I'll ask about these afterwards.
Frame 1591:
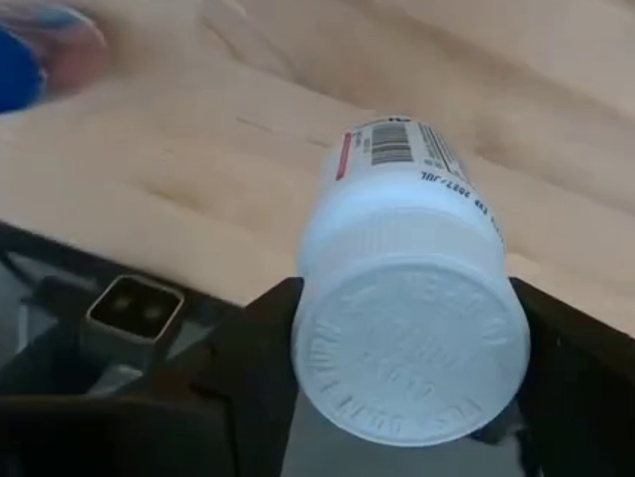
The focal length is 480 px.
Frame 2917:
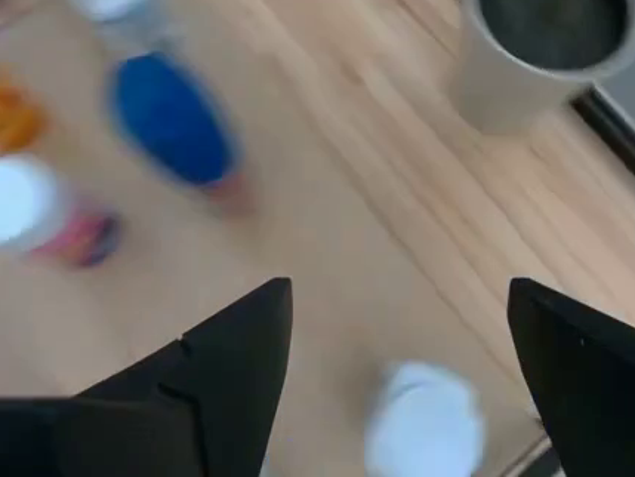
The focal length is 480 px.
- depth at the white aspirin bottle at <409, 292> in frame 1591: 8.4 cm
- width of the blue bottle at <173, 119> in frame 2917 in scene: 3.4 cm
